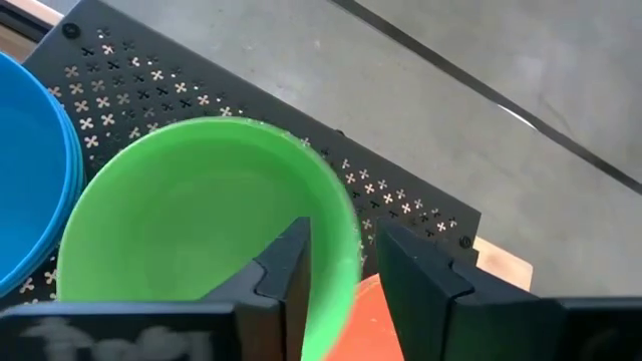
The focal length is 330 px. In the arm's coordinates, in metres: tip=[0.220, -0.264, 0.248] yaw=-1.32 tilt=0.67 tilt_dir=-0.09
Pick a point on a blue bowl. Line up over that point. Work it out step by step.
Blue bowl: at (38, 150)
Where the gripper would land: (295, 250)
Offset right in the image ≈ -0.141 m
Offset up in the image ≈ 0.047 m
Image right, in the arm's axes = (cos(yaw), sin(yaw)) = (cos(-1.32), sin(-1.32)) = (0.248, -0.969)
Image up, in the arm's axes = (-sin(yaw), cos(yaw)) = (0.969, 0.248)
Move = offset right × image right + offset up × image up = -0.141 × (0.248, -0.969) + 0.047 × (0.969, 0.248) = (0.011, 0.148) m
Goal = tip + move = (0.220, -0.264) + (0.011, 0.148) = (0.231, -0.116) m
Length of the move = √(0.011² + 0.148²) = 0.148 m
Lined up to begin with (within 0.02 m)? 0.148 ≥ 0.02, so no
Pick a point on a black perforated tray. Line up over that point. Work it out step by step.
Black perforated tray: at (130, 83)
Where the gripper would land: (295, 250)
Offset right in the image ≈ -0.107 m
Offset up in the image ≈ 0.099 m
Image right, in the arm's axes = (cos(yaw), sin(yaw)) = (cos(-1.32), sin(-1.32)) = (0.248, -0.969)
Image up, in the arm's axes = (-sin(yaw), cos(yaw)) = (0.969, 0.248)
Move = offset right × image right + offset up × image up = -0.107 × (0.248, -0.969) + 0.099 × (0.969, 0.248) = (0.069, 0.128) m
Goal = tip + move = (0.220, -0.264) + (0.069, 0.128) = (0.289, -0.136) m
Length of the move = √(0.069² + 0.128²) = 0.145 m
Lined up to begin with (within 0.02 m)? 0.145 ≥ 0.02, so no
